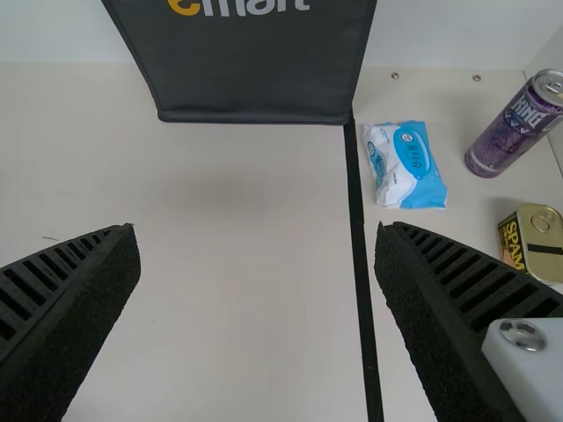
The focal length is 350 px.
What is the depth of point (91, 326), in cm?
8.3
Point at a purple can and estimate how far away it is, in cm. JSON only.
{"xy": [519, 123], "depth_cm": 40.5}
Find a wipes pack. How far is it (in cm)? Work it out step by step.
Pixel: (406, 166)
Endpoints: (395, 123), (414, 209)
Size in the image = √((414 - 395)² + (209 - 123)²) = 88 px
Real size ≈ 12.1 cm
Depth = focal length · real size / size in the image = 350 · 12.1 / 88 = 48.1 cm
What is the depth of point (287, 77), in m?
0.462
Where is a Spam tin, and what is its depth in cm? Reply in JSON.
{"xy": [534, 242], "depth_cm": 41.4}
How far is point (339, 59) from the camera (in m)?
0.433
